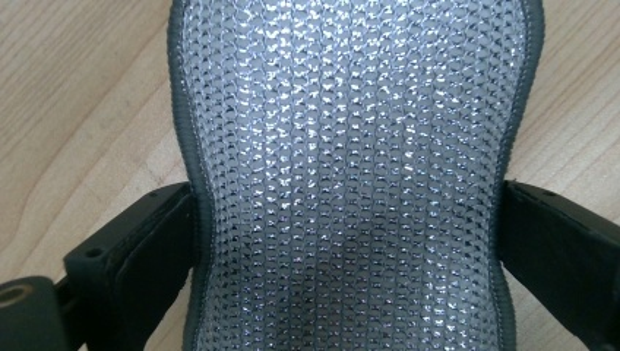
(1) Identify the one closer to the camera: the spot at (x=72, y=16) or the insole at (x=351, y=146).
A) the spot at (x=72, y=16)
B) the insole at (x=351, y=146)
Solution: B
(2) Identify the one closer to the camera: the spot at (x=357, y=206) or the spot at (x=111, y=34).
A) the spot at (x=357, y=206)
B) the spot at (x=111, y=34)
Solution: A
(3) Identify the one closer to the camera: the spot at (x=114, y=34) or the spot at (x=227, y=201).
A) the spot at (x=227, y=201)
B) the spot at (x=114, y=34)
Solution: A
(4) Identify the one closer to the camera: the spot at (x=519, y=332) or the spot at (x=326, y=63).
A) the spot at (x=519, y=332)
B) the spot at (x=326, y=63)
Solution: B
